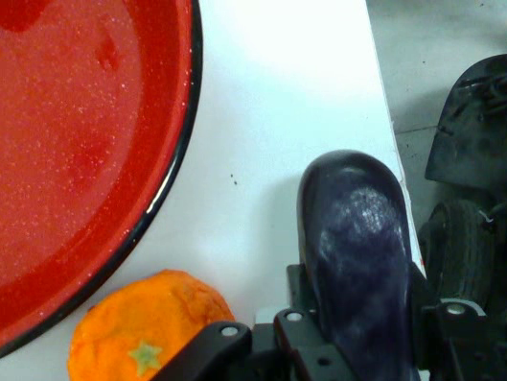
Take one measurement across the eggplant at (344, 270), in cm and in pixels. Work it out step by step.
Real size: about 3.0 cm
Edges: (307, 274), (409, 264)
Size in pixels = sqrt((409 - 307)^2 + (274 - 264)^2) = 102 px
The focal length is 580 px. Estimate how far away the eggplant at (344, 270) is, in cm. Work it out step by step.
Distance = focal length * real size / size in pixels = 580 * 3.0 / 102 = 17.1 cm
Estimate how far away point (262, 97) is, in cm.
24.0
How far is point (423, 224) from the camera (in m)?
0.717
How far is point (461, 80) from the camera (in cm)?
65.5
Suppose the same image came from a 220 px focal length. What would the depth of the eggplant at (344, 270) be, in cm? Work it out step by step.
Distance = focal length * real size / size in pixels = 220 * 3.0 / 102 = 6.5 cm
